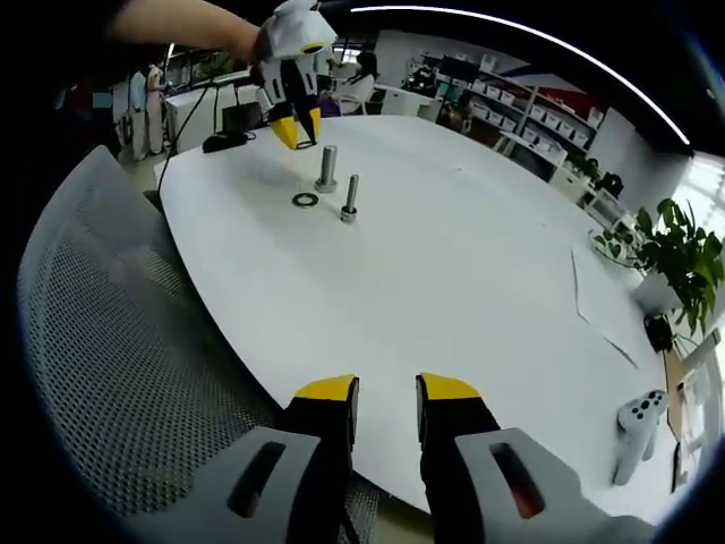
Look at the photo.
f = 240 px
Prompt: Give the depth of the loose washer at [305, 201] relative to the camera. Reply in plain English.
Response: From the viewpoint of this photo, the loose washer at [305, 201] is 12.2 inches away.

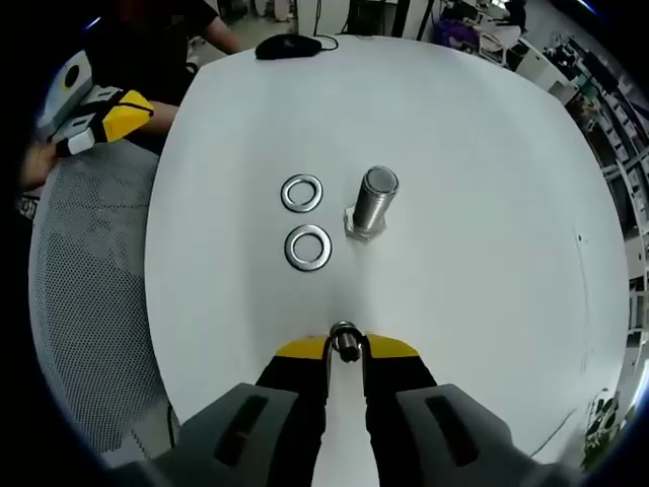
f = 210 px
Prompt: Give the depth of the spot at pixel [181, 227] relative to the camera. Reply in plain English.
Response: From the viewpoint of this photo, the spot at pixel [181, 227] is 6.5 inches away.

